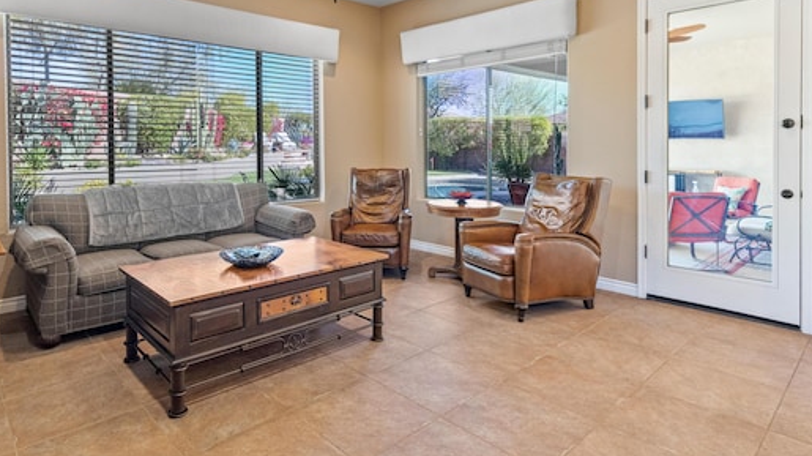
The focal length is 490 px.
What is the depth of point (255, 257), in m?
2.92
